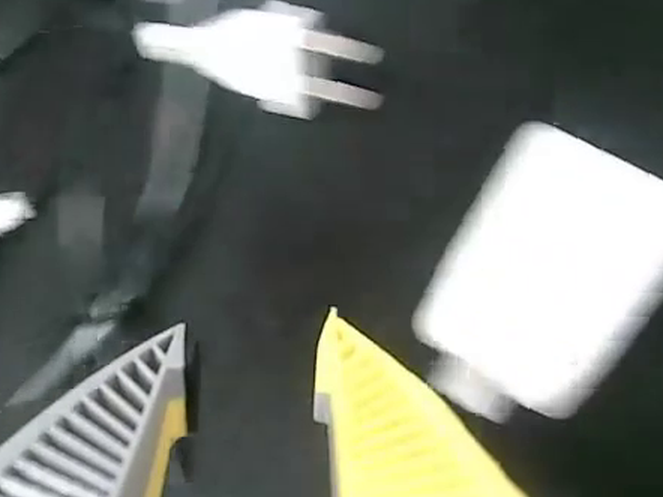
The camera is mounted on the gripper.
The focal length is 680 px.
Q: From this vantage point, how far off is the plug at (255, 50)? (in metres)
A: Relative to the camera, the plug at (255, 50) sits at a depth of 0.180 m.
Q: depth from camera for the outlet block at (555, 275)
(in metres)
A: From the viewpoint of this photo, the outlet block at (555, 275) is 0.149 m away.
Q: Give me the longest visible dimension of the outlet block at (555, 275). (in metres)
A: Physically, the outlet block at (555, 275) is about 0.063 m in length.
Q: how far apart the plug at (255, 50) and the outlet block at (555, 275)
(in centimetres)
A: The distance separating the plug at (255, 50) and the outlet block at (555, 275) is roughly 9.3 cm.
